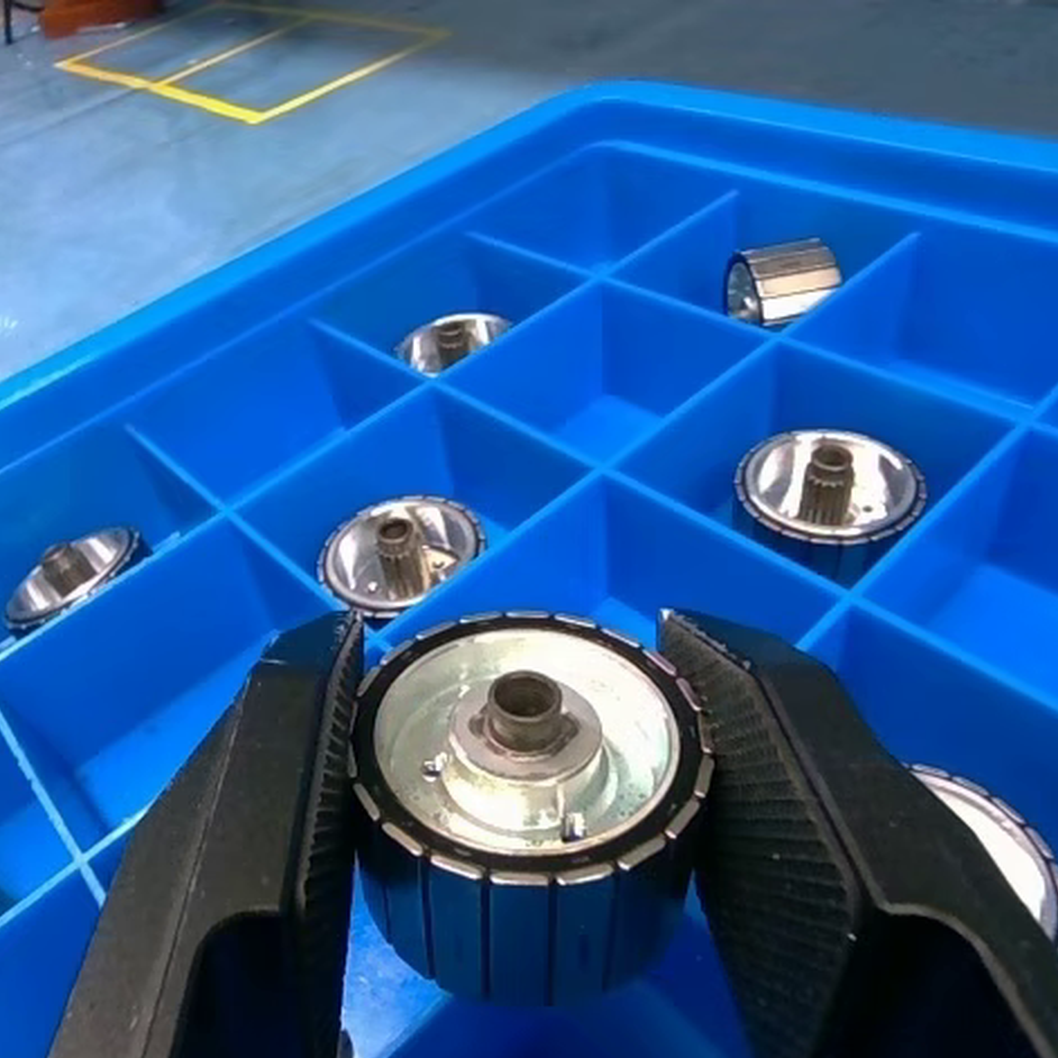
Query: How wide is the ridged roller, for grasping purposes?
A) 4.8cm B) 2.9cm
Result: B
